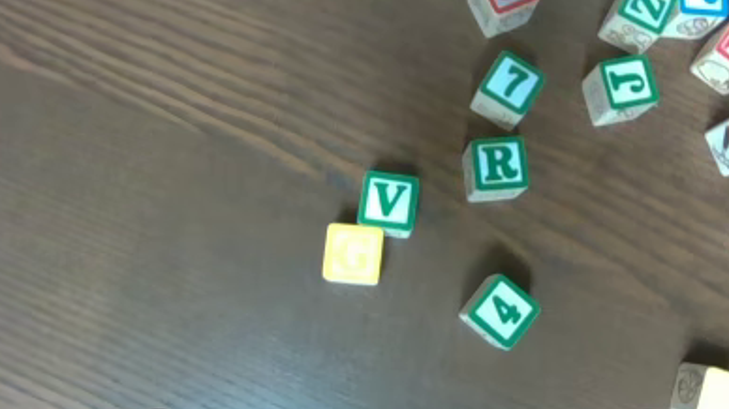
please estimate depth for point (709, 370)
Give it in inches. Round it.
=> roughly 12 in
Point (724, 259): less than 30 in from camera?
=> yes
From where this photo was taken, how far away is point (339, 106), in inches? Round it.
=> roughly 15 in
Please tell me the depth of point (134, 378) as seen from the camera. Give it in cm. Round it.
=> roughly 35 cm
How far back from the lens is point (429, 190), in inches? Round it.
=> roughly 14 in
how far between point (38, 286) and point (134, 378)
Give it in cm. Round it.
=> roughly 8 cm
